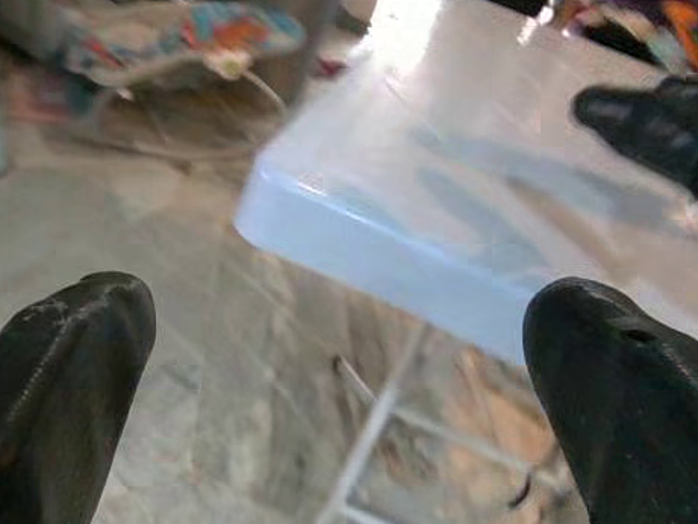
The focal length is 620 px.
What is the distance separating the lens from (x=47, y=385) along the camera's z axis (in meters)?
0.06

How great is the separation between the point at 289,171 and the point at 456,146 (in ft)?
0.52

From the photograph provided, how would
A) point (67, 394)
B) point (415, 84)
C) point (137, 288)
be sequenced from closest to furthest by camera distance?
point (67, 394), point (137, 288), point (415, 84)

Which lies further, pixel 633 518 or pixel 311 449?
pixel 311 449

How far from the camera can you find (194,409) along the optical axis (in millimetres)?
1073

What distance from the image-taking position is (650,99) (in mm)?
263

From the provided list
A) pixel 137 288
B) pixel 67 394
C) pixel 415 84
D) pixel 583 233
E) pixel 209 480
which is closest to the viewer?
pixel 67 394

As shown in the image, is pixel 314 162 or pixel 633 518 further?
pixel 314 162

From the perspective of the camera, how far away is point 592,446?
3.33 inches

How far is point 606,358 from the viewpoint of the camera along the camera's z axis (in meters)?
0.08

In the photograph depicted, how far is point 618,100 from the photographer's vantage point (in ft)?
0.89

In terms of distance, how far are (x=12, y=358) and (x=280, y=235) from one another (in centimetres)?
25.5

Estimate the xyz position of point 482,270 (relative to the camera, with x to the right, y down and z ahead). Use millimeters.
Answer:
(65, 4, 309)

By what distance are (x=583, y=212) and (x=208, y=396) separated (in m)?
0.85

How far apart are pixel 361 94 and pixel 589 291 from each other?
0.39 m

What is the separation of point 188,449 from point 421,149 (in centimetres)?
78.0

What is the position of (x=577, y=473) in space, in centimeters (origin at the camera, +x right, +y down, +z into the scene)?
(3.2, 3.0, 9.0)

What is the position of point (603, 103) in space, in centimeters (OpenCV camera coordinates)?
(11.0, -6.9, 27.7)

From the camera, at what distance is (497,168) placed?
422 millimetres

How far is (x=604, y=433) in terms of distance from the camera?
8.1 cm

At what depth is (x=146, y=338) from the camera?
9.9cm

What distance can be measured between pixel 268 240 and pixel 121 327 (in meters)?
0.24
